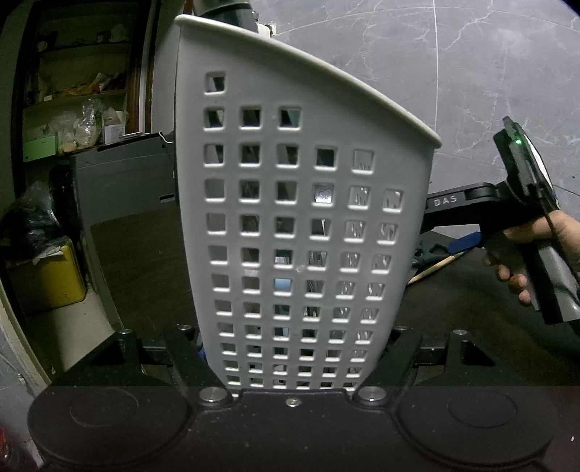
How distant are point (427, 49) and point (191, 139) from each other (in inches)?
20.42

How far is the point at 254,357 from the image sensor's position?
0.10 metres

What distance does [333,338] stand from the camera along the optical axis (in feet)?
0.33

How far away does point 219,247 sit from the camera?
0.280 feet

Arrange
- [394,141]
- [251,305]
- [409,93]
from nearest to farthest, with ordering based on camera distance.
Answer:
[394,141] < [251,305] < [409,93]

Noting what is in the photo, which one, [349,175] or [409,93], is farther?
[409,93]

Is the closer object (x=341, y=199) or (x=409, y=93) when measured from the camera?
(x=341, y=199)

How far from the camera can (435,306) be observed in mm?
233

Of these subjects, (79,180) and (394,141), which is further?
(79,180)

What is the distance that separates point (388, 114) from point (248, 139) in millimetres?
39

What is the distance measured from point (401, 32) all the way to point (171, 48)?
1354 mm

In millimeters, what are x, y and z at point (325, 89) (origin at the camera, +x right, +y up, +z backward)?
(9, 42, -63)

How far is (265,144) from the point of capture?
71 mm

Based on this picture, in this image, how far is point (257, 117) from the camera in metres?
0.07

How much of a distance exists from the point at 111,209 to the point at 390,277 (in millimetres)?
1090

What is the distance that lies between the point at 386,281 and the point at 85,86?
6.606 ft

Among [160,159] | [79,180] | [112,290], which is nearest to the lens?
[112,290]

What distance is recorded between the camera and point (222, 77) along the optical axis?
2.58 inches

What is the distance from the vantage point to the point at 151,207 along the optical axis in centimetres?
102.5

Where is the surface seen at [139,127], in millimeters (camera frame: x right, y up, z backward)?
(-1010, 818, -1520)

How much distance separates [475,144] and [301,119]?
0.45 meters

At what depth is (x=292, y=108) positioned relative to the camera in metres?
0.07

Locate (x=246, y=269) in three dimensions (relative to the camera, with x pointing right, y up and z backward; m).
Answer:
(-0.014, -0.006, -0.087)
